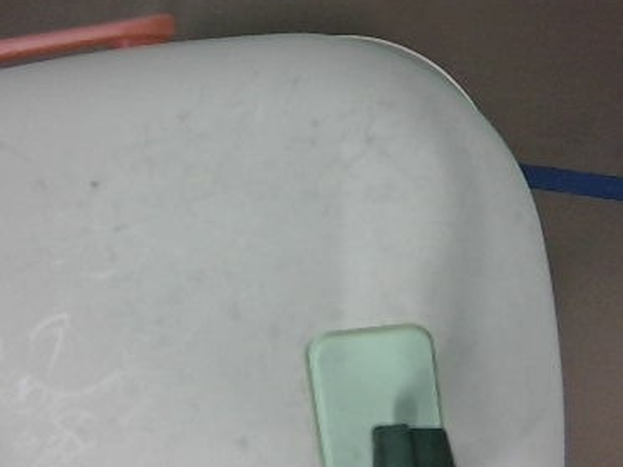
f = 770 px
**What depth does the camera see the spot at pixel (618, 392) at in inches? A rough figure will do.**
14 inches.

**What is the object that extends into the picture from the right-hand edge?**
A narrow blue strip

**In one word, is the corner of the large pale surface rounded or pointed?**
Rounded

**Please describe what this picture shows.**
The picture shows a scuffed, pale grey surface with a rounded corner, bearing a pale green rounded rectangular piece near dark gripper fingers, with an orange-red bar and a blue strip visible beyond its edges.

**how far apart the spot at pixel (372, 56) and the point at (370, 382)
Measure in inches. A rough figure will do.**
3 inches.

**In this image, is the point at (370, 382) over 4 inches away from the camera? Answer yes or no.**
Yes.

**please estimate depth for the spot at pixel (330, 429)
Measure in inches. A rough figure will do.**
6 inches.

